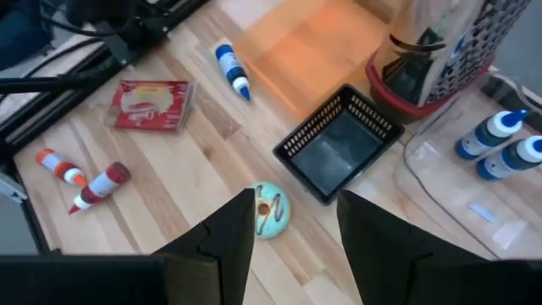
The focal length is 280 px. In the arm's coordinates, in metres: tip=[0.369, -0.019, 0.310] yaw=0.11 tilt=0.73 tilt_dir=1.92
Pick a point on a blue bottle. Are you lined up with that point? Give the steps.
Blue bottle: pixel (518, 158)
Spot straight below the gripper: (324, 239)
Gap right in the picture ≈ 0.227 m
Gap up in the picture ≈ 0.084 m
Picture right, in the arm's axes = (cos(yaw), sin(yaw)) = (cos(0.11), sin(0.11)) = (0.994, 0.110)
Picture up, in the arm's axes = (-sin(yaw), cos(yaw)) = (-0.110, 0.994)
Move = gap right × picture right + gap up × picture up = 0.227 × (0.994, 0.110) + 0.084 × (-0.110, 0.994) = (0.216, 0.108) m
New position = tip + move = (0.369, -0.019) + (0.216, 0.108) = (0.585, 0.089) m
Length of the move = √(0.216² + 0.108²) = 0.241 m
Lined up (within 0.02 m)? 0.241 ≥ 0.02, so no
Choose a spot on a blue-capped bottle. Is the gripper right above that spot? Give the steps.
Blue-capped bottle: pixel (494, 131)
Spot straight below the gripper: (324, 239)
Gap right in the picture ≈ 0.206 m
Gap up in the picture ≈ 0.114 m
Picture right, in the arm's axes = (cos(yaw), sin(yaw)) = (cos(0.11), sin(0.11)) = (0.994, 0.110)
Picture up, in the arm's axes = (-sin(yaw), cos(yaw)) = (-0.110, 0.994)
Move = gap right × picture right + gap up × picture up = 0.206 × (0.994, 0.110) + 0.114 × (-0.110, 0.994) = (0.192, 0.136) m
New position = tip + move = (0.369, -0.019) + (0.192, 0.136) = (0.561, 0.117) m
Length of the move = √(0.192² + 0.136²) = 0.235 m
Lined up (within 0.02 m)? 0.235 ≥ 0.02, so no
